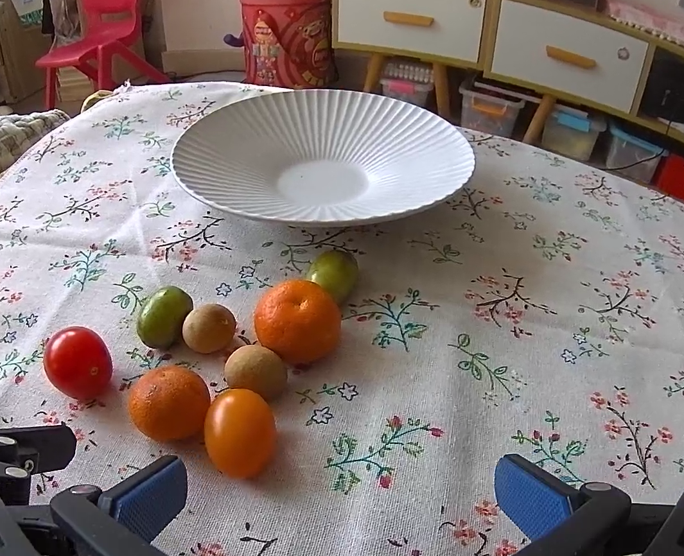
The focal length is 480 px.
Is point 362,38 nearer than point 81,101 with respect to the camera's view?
Yes

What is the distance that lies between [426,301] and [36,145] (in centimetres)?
41.6

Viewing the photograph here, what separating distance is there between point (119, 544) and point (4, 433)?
10.5cm

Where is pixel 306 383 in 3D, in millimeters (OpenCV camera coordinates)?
(-17, 49, 219)

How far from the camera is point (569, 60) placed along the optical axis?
0.941 metres

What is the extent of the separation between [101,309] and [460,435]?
0.681ft

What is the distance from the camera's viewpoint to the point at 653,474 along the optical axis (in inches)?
7.27

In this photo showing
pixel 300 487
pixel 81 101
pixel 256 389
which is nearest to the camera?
pixel 300 487

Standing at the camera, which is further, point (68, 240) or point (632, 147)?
point (632, 147)

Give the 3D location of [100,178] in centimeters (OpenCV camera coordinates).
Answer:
(-20.3, -9.1, 36.5)

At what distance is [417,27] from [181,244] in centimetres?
99.5

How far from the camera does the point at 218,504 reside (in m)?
0.171

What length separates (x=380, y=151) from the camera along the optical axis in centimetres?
36.8

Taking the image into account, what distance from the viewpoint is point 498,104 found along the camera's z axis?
112.9 centimetres

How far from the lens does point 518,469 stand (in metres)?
0.111

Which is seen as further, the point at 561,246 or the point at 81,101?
the point at 81,101

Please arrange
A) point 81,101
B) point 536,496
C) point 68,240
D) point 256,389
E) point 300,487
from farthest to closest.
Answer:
point 81,101, point 68,240, point 256,389, point 300,487, point 536,496

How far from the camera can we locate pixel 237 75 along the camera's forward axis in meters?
1.483

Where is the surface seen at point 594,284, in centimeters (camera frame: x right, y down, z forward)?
(16.9, 0.0, 29.1)

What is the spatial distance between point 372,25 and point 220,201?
1003mm

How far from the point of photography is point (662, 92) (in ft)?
2.989

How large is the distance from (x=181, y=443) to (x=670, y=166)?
1.306m

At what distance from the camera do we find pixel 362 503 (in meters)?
0.174
